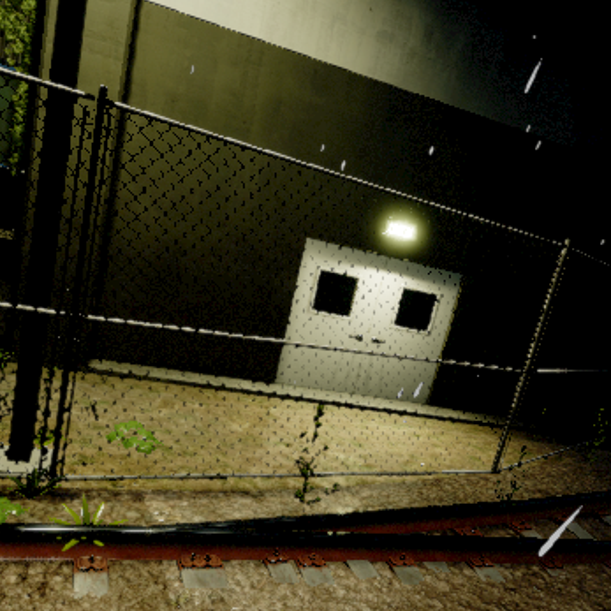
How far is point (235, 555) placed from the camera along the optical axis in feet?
12.5

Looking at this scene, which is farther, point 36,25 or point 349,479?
point 36,25

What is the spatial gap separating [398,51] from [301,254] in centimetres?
337

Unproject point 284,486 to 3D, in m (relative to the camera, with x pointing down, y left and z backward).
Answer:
(1.92, 0.22, -5.69)

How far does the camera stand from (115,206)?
8356mm

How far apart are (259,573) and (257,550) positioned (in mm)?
187

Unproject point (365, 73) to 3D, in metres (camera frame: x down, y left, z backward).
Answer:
(-3.44, -0.90, -9.10)

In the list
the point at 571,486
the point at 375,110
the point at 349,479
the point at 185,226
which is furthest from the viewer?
the point at 375,110

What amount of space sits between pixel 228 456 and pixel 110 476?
5.38ft

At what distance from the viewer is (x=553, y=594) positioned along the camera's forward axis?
434 cm

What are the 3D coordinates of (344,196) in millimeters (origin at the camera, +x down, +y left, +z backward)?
(-1662, -614, -9298)

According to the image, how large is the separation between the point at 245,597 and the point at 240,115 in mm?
6984

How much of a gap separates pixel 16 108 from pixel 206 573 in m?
8.38

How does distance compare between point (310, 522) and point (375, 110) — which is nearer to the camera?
point (310, 522)

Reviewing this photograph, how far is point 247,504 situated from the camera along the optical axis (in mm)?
4901

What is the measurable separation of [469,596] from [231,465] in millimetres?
2831

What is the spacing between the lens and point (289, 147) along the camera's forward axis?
8.93 metres

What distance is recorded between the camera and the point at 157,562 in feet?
11.9

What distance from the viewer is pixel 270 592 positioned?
11.7 ft

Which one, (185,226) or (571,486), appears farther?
(185,226)

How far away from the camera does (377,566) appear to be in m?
4.18

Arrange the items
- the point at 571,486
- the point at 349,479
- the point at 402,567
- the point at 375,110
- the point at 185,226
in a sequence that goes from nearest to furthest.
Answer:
the point at 402,567 → the point at 349,479 → the point at 571,486 → the point at 185,226 → the point at 375,110

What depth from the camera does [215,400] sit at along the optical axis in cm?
813
